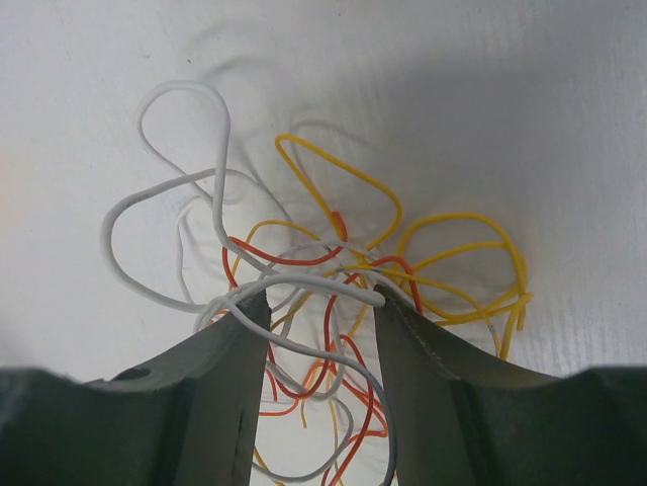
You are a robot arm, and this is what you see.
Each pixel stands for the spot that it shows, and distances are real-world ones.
**Question:** Between point (255,463) and point (18,352), what's the distance?
**Answer:** around 15.1 inches

**Question:** Between point (257,225) and point (220,79), what's the distance?
**Answer:** around 2.3 inches

**Question:** Between point (445,276) and point (36,125), what's the distance?
**Answer:** around 9.4 inches

**Question:** What is the depth value of point (445,276)?
**Answer:** around 5.4 inches

**Question:** Please tell me the depth of point (278,375) as seen from the camera.
**Answer:** around 8.5 inches

**Question:** Where along the depth axis is point (257,225), counting from the camera?
**Answer:** around 6.8 inches

